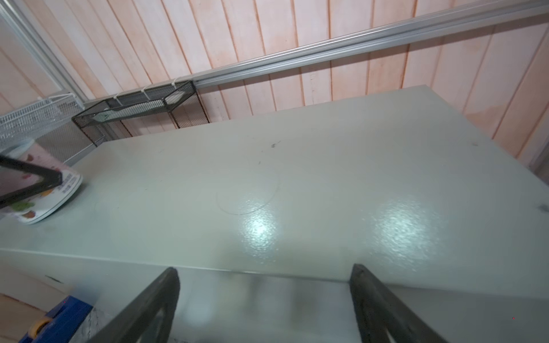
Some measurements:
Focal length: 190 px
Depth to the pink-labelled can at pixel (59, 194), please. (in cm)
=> approx. 23.6 cm
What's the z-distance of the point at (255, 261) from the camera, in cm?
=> approx. 12.1 cm
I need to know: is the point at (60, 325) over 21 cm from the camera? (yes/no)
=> yes
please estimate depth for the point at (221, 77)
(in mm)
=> approx. 457 mm
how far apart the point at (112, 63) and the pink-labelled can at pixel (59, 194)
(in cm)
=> approx. 47.6 cm
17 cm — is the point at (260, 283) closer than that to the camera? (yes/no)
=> yes
